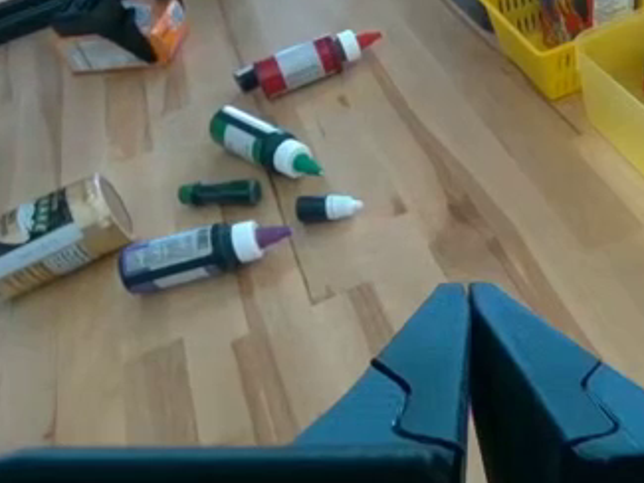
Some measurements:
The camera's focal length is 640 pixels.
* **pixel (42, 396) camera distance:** 0.454 m
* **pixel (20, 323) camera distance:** 0.503 m
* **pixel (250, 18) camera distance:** 0.705 m
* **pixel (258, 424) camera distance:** 0.391 m
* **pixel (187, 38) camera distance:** 0.716 m
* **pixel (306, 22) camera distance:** 0.668 m
